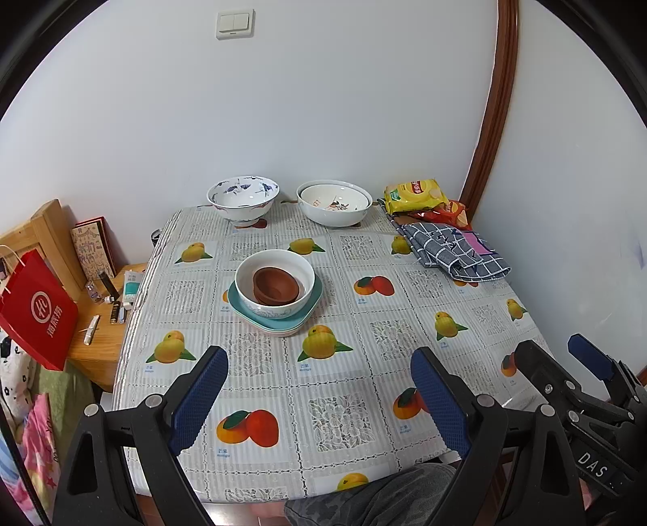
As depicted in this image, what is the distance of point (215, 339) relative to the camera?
36.1cm

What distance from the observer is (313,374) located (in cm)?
33.7

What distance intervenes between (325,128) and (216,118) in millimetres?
284

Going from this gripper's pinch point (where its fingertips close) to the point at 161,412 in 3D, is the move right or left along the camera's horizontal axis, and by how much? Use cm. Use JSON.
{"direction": "left", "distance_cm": 5.6}

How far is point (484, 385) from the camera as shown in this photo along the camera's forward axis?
334 mm

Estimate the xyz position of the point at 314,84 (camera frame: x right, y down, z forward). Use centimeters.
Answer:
(-1.2, -48.8, 47.7)

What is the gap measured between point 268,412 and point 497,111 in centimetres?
100.1

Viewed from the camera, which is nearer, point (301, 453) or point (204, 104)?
point (301, 453)

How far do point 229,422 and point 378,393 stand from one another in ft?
0.692

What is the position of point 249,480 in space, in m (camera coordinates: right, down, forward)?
(-0.085, 0.240, 0.221)

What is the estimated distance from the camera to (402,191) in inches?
25.63

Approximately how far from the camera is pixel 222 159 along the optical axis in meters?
0.572

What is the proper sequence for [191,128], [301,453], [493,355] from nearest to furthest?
[301,453], [493,355], [191,128]

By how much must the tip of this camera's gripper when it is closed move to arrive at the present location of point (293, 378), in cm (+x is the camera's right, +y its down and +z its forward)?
(-3.7, 10.1, 20.1)

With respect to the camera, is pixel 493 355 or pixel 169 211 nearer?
pixel 493 355

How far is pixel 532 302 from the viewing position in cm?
54.6

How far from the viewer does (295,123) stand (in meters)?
0.547

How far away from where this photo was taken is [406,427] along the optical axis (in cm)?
28.8

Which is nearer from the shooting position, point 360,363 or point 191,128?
point 360,363

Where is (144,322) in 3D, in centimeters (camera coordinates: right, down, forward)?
(-31.0, 7.3, 35.8)

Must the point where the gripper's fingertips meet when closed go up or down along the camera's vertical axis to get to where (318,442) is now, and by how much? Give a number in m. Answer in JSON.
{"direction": "down", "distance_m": 0.169}

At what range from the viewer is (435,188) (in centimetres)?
61.7

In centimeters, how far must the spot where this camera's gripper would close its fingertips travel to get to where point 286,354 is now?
24.5

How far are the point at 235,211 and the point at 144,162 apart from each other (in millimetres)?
352

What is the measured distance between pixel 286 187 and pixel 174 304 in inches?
17.59

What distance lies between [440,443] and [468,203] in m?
0.810

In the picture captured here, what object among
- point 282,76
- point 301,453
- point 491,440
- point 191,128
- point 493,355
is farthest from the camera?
point 191,128
